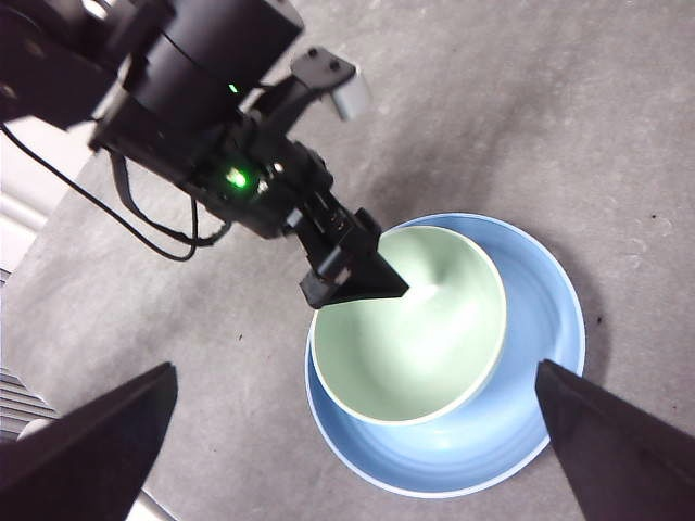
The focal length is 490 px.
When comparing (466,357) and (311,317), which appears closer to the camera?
(466,357)

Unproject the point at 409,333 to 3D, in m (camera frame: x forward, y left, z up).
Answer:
(0.367, -0.040, -0.056)

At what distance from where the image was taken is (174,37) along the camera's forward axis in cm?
21.2

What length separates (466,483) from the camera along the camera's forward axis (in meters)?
0.296

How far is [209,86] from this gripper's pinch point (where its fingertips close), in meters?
0.165

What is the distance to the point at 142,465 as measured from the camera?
0.107 m

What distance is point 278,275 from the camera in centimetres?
46.6

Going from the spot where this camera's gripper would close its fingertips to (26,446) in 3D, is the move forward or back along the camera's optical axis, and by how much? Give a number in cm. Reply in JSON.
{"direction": "back", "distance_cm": 4.1}

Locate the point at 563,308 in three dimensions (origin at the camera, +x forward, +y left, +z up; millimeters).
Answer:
(314, -132, -32)

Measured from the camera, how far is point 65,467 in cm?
8.3

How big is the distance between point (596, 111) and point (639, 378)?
0.210 metres

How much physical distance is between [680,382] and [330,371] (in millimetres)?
211

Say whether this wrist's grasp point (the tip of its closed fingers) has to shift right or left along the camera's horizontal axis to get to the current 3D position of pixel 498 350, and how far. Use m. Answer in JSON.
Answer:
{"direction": "right", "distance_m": 0.085}

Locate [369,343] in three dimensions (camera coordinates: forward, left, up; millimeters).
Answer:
(368, -10, -64)

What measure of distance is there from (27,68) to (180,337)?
329mm

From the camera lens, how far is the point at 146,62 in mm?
219

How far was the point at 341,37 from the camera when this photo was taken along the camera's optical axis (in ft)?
1.968

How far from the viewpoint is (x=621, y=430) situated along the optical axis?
0.286ft

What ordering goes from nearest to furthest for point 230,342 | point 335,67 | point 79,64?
point 79,64, point 335,67, point 230,342

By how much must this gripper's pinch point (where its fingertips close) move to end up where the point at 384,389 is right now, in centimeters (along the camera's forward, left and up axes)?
(22.3, -1.9, -6.3)

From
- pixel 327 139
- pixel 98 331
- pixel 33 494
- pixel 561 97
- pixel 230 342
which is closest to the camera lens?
pixel 33 494

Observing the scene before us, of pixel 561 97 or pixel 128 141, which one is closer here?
pixel 128 141

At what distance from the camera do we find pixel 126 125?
228mm

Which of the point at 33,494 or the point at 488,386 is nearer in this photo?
the point at 33,494

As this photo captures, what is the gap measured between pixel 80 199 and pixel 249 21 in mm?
636

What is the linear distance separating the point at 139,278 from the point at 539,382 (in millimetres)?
541

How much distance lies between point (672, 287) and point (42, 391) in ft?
2.055
